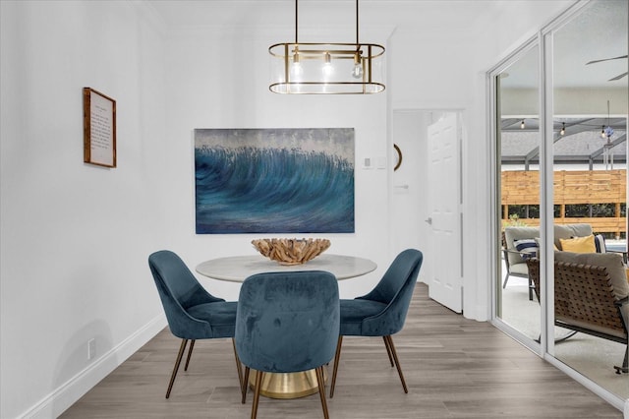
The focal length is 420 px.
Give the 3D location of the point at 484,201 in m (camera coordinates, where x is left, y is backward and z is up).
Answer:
(-1.59, -3.99, 0.08)

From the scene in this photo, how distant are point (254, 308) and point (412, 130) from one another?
4.48 meters

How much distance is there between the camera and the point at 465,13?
12.5 ft

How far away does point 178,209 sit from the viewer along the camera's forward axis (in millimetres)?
4105

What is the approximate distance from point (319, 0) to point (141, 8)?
1496 mm

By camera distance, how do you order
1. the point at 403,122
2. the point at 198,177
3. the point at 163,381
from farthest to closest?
the point at 403,122 > the point at 198,177 > the point at 163,381

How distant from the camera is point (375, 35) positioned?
13.4 ft

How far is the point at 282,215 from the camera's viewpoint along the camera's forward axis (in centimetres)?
409

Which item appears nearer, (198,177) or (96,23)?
(96,23)

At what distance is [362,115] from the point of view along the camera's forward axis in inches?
162

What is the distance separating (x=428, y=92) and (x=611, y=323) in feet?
8.40

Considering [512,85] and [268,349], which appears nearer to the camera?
[268,349]

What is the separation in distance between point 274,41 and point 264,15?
255 mm

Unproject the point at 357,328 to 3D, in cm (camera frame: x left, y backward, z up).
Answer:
(-25, -246, -69)

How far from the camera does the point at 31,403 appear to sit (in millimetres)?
2078

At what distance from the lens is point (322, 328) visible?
196 cm

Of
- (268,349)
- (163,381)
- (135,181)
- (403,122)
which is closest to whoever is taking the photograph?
(268,349)

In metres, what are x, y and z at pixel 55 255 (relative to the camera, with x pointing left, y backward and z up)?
(1.40, -2.30, -0.25)

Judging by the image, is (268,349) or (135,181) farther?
(135,181)

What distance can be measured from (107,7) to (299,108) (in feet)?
5.85

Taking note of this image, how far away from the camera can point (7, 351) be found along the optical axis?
192cm

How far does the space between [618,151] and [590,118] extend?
29 cm

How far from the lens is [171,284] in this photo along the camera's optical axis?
262 cm
